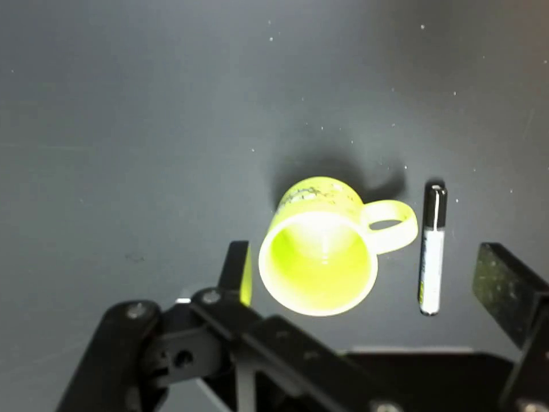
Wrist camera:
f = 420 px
> Distance from point (311, 269) to the marker at (432, 264)?
roughly 4.3 inches
> Distance from point (329, 258) to point (518, 394)?
roughly 12.6 inches
> Distance from point (255, 145) to point (63, 356)?
roughly 13.5 inches
> Distance from point (100, 130) to point (462, 321)?
roughly 15.7 inches
> Checking: how far is point (329, 258) from my camera right now?
Maybe 15.4 inches.
> Estimate the camera's range to the marker at (432, 264).
14.9 inches.
> Can you tell how far point (63, 356) is from the camera?
It's 19.5 inches away.
